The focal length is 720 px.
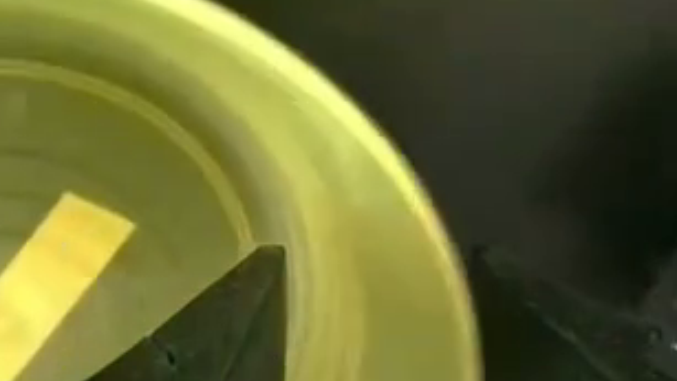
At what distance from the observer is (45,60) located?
0.106 m

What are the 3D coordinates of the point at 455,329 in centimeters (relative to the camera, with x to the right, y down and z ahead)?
(1.5, 1.8, 9.7)

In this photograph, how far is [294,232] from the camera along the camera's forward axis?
121 mm

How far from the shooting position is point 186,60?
102 millimetres

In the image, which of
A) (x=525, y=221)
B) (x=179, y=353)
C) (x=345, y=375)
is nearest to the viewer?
(x=179, y=353)

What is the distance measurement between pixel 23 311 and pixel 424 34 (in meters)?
0.082

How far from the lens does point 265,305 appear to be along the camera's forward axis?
3.36 inches

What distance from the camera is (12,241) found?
4.59 inches

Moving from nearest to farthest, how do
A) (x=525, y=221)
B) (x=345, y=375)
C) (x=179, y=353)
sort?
(x=179, y=353) < (x=345, y=375) < (x=525, y=221)

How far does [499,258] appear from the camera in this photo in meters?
0.102

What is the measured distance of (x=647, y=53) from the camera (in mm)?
135

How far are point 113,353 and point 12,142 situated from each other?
4.0 centimetres

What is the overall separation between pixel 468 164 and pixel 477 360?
4.4 centimetres

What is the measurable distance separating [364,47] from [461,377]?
0.054m

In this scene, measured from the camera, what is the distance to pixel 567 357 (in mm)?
75

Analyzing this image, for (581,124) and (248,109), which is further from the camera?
(581,124)

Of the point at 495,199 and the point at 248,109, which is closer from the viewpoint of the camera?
the point at 248,109

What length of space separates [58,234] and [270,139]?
0.040 meters

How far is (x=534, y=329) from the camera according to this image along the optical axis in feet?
0.271

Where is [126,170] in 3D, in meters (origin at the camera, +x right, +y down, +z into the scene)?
(-0.035, -0.003, 0.117)

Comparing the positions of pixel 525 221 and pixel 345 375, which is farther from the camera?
pixel 525 221

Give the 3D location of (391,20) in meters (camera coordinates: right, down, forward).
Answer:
(0.009, -0.028, 0.117)

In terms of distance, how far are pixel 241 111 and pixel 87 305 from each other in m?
0.045
